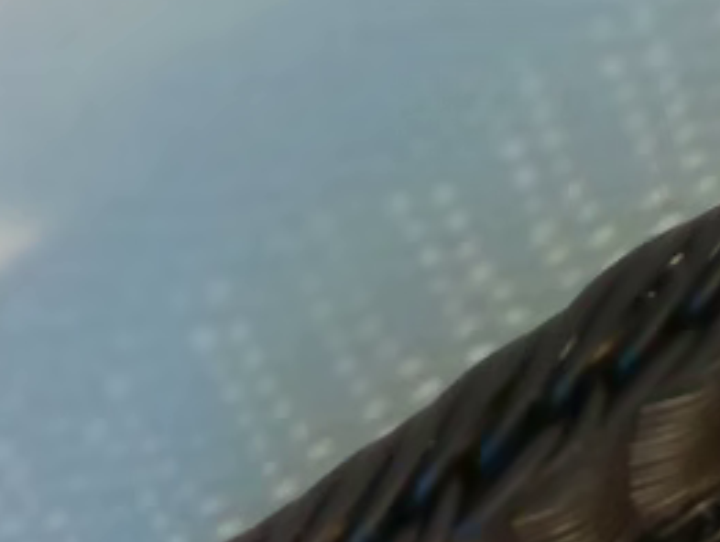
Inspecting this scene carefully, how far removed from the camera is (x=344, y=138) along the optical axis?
28.1cm

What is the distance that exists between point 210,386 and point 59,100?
0.061 m

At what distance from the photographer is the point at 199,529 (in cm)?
27.6

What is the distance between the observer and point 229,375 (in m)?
0.278

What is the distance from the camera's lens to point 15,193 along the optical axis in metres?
0.281

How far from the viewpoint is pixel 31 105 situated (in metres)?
0.282

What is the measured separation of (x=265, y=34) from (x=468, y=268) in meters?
0.059

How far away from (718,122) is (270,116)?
8.8 cm

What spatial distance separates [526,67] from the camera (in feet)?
0.921

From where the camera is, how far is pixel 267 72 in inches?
11.09

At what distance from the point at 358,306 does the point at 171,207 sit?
40 mm

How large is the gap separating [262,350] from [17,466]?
4.9 cm

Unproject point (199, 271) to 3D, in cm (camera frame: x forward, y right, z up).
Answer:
(28.0, -3.0, 0.0)

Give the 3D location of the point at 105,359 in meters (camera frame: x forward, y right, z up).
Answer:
(0.279, -0.047, -0.017)

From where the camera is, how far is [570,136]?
280mm

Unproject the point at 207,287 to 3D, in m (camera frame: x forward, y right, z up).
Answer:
(0.279, -0.028, -0.003)

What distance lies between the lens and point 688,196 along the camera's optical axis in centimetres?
27.7
